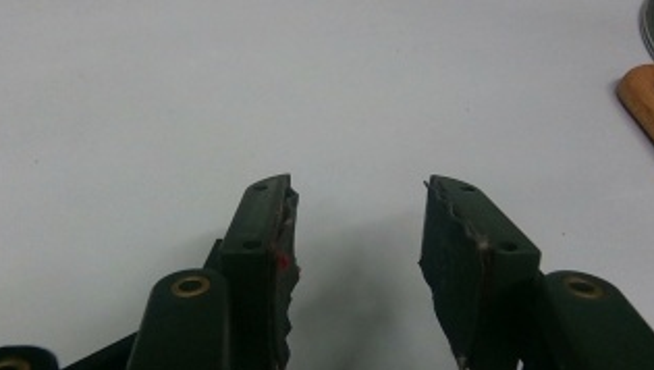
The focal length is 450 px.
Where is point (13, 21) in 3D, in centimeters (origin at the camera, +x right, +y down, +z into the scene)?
(-13.5, -7.0, 19.2)

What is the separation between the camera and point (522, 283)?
0.07 m

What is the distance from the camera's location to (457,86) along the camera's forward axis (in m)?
0.17

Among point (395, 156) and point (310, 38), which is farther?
point (310, 38)

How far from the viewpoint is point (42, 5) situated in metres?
0.20

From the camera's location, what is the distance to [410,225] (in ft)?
0.45

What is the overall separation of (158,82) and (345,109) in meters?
0.07

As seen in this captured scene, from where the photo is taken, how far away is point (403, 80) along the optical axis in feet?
0.57

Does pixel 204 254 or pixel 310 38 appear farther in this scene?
pixel 310 38

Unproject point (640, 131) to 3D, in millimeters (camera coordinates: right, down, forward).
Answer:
(112, -19, 162)

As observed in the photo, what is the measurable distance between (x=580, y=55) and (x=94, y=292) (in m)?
0.20

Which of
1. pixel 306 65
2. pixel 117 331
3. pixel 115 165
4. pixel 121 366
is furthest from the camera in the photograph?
pixel 306 65

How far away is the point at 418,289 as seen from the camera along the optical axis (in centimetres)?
12.4

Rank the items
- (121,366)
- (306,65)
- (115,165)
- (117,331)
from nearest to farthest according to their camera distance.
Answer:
(121,366) → (117,331) → (115,165) → (306,65)

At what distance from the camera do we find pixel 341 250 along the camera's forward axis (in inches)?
5.14

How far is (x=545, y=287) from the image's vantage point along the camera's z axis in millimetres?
68

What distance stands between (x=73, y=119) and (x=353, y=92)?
0.333 ft

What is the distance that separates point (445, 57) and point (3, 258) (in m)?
0.17

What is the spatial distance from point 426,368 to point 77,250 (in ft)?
0.33

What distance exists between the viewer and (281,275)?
0.08 m

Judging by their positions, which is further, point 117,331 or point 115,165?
point 115,165

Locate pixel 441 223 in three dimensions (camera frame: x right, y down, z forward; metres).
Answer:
(0.023, 0.008, 0.089)

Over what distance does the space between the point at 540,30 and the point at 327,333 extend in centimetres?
16.1
